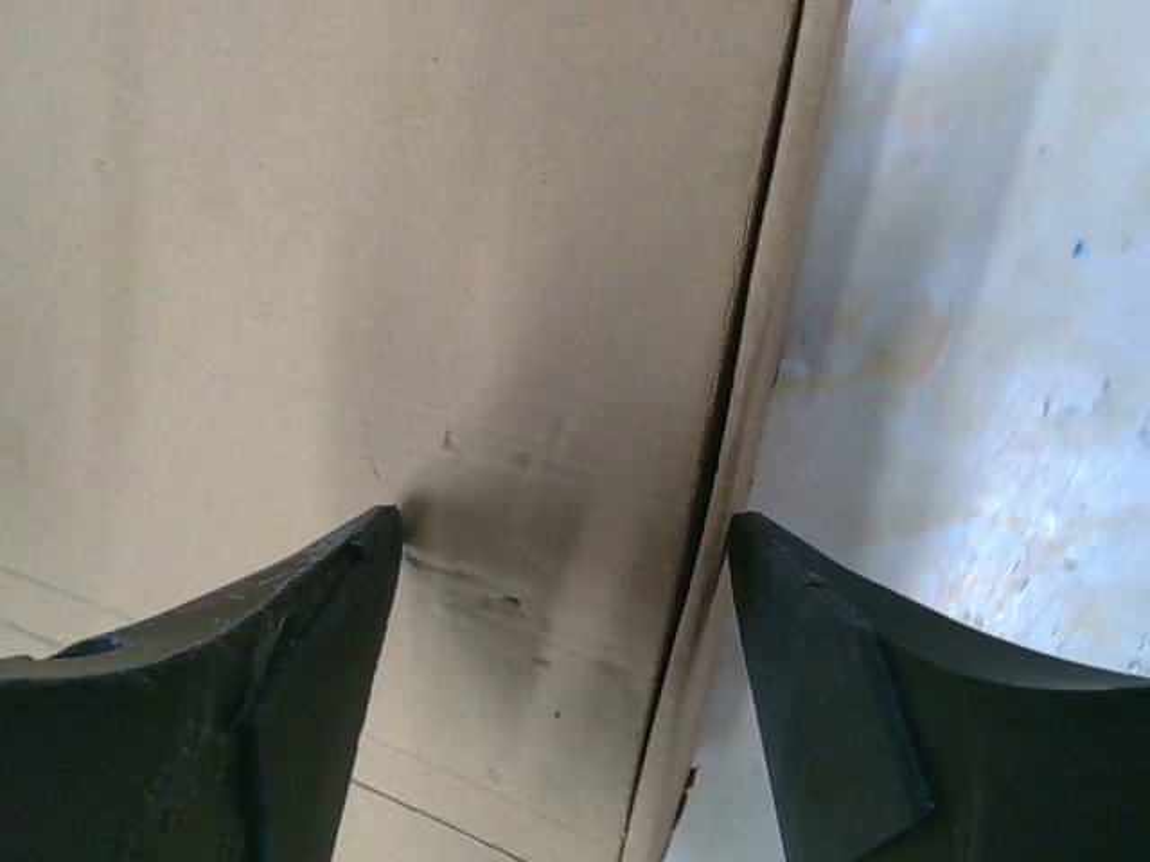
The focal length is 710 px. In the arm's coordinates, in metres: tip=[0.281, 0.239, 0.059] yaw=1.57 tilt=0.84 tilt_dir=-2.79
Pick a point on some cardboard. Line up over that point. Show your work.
Cardboard: pixel (453, 259)
Spot straight below the gripper: (557, 532)
Gap right in the picture ≈ -0.018 m
Gap up in the picture ≈ 0.056 m
Picture right, in the arm's axes = (cos(yaw), sin(yaw)) = (cos(1.57), sin(1.57)) = (0.001, 1.000)
Picture up, in the arm's axes = (-sin(yaw), cos(yaw)) = (-1.000, 0.001)
Move = gap right * picture right + gap up * picture up = -0.018 * (0.001, 1.000) + 0.056 * (-1.000, 0.001) = (-0.056, -0.018) m
Target = tip + move = (0.281, 0.239) + (-0.056, -0.018) = (0.225, 0.221) m
Distance to move = sqrt((-0.056)^2 + (-0.018)^2) = 0.059 m
Lined up already (within 0.02 m)? 0.059 >= 0.02, so no
